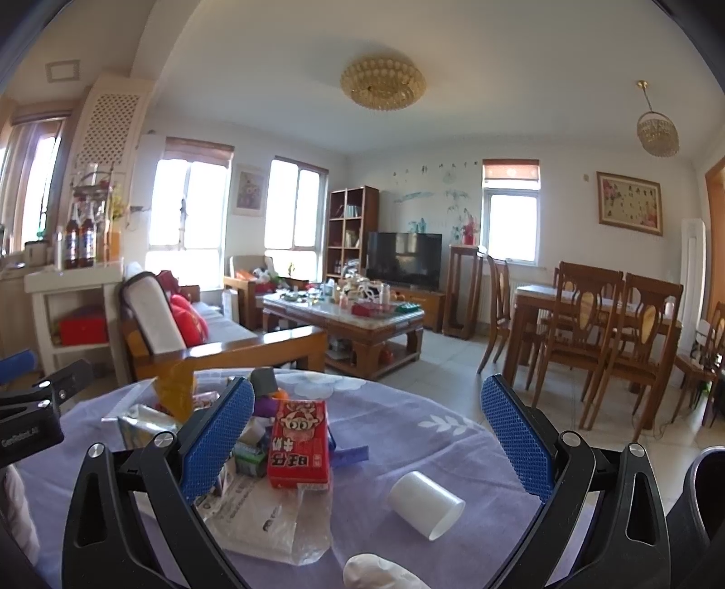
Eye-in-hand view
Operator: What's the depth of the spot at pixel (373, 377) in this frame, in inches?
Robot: about 79.5 in
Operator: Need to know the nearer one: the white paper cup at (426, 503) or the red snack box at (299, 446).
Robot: the white paper cup
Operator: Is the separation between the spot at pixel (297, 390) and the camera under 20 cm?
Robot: no
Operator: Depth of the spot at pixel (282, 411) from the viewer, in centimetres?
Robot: about 23.7 cm
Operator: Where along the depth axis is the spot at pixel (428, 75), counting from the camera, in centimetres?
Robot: about 200.7 cm
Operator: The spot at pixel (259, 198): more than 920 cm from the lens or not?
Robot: no
